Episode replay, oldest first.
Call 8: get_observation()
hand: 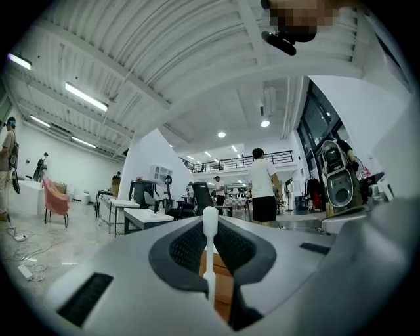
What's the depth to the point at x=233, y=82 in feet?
4.1
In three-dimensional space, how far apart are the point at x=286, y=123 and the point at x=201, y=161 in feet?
23.8
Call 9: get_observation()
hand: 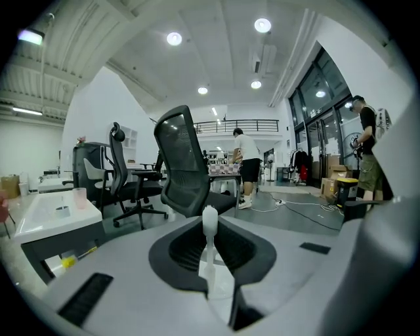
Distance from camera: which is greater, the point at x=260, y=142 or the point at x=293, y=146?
point at x=260, y=142
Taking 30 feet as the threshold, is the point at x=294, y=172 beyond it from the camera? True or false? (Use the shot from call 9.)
false
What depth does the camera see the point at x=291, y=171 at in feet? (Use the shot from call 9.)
13.0
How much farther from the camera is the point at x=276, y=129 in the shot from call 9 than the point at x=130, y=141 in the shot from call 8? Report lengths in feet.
7.7
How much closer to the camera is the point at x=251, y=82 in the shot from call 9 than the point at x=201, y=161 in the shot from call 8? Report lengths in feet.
14.7
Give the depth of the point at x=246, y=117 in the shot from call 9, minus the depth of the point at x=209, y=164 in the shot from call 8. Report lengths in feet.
-9.5
